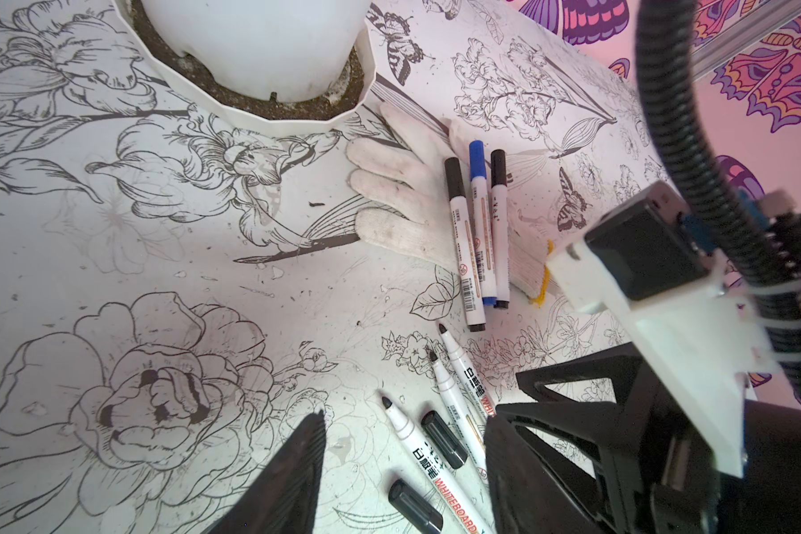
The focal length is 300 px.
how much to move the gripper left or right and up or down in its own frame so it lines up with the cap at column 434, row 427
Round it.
2 centimeters right, 9 centimeters down

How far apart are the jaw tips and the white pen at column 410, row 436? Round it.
10 centimeters

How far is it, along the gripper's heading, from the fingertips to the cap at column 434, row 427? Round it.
7 centimeters

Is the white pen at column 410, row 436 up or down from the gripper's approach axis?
down

